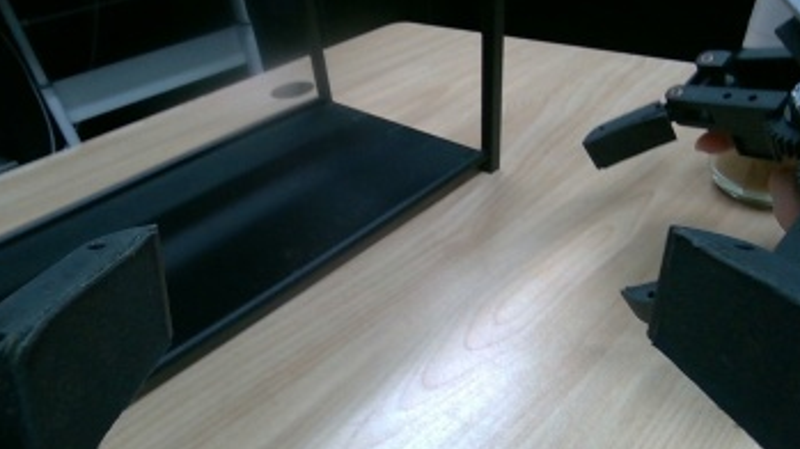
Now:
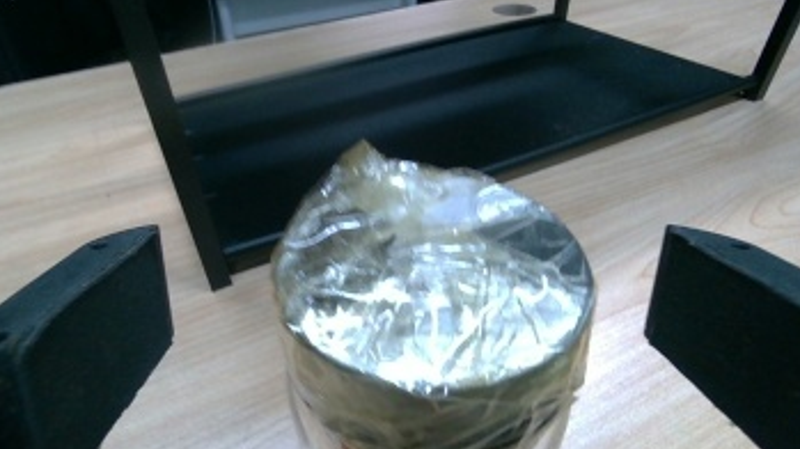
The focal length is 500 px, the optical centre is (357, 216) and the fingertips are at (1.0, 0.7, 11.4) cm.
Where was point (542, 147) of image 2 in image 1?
[267, 289]
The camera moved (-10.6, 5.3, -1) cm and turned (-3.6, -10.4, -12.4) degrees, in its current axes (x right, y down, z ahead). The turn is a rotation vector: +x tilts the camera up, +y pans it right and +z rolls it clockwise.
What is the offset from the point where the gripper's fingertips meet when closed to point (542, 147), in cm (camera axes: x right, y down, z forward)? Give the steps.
Same point in image 1: (267, 289)
Lens distortion: small
With the camera's turn undone = (267, 289) rotated by (3.6, 10.4, 12.4) degrees = (348, 245)
Shift in x = 348 - 542 = -194 px
Pixels from centre = 348 - 357 = -9 px
Depth = (focal length × move right - pixels from centre × move ahead) / shift = (500 × (-10.6) - (-9) × (-1)) / (-194) = (-5300 - 9) / (-194) = -5309 / (-194) = 27.4 cm
Right of the camera = (x - centre x) × depth / focal length = (542 - 357) × 27.4 / 500 = 10.1 cm
Down from the camera = (y - centre y) × depth / focal length = (147 - 216) × 27.4 / 500 = -3.8 cm
From the fingertips = (right, down, depth) - fingertips = (10.1, -3.8, 27.4) - (1.0, 0.7, 11.4) = (9.1, -4.5, 16.0) cm
Would the fingertips close on that exact spot? no
